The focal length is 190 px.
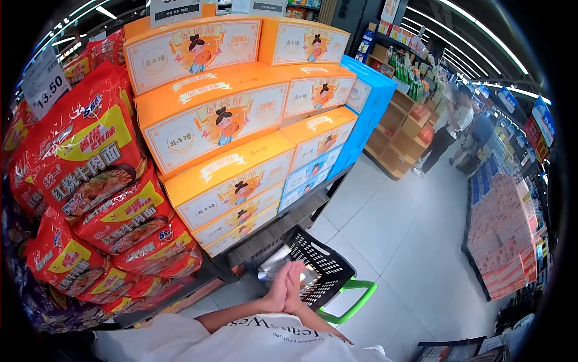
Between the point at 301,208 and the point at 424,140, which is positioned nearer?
the point at 301,208

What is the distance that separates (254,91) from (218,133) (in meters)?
0.097

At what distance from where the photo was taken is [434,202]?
6.641 ft

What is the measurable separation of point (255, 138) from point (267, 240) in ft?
2.295

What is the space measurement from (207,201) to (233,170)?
2.93 inches

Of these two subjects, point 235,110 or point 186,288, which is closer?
point 235,110

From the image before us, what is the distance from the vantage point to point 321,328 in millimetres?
383

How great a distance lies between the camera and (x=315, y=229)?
1.614m

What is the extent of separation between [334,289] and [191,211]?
32.42 inches

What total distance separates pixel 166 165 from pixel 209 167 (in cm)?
8.3

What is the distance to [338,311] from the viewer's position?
560mm

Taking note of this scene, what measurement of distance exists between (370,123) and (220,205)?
608mm

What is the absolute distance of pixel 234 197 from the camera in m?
0.379

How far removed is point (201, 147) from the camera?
0.302 m

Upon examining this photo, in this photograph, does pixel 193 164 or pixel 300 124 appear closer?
pixel 193 164

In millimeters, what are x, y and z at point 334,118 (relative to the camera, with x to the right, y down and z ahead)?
(154, -204, 479)

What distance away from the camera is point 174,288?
0.669 metres

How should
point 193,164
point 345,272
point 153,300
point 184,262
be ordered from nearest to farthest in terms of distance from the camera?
point 193,164
point 184,262
point 153,300
point 345,272

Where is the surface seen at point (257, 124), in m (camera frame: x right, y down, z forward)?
(-0.045, -0.134, 0.360)

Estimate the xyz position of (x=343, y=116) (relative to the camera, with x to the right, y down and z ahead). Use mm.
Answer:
(187, -216, 488)

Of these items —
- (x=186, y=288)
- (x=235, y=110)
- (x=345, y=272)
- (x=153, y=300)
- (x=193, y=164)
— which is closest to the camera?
(x=235, y=110)

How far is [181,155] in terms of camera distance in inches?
11.17

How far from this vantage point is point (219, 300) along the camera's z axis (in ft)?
3.789
